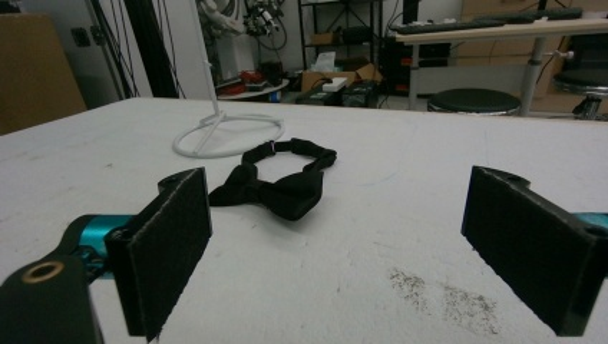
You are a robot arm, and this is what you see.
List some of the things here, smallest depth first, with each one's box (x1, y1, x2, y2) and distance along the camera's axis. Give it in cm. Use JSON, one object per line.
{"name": "white desk", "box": [0, 99, 608, 344], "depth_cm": 18.4}
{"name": "black bow tie", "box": [209, 139, 337, 221], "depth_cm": 21.5}
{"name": "black round stool", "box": [427, 89, 521, 116], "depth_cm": 112.0}
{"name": "black round stool", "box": [552, 69, 608, 120], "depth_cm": 112.1}
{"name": "white desk", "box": [396, 19, 608, 116], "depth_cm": 117.5}
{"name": "cardboard box", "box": [0, 14, 86, 135], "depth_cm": 168.1}
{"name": "cardboard box", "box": [301, 57, 383, 92], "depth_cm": 281.3}
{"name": "cardboard box", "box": [310, 33, 340, 46], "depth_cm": 319.8}

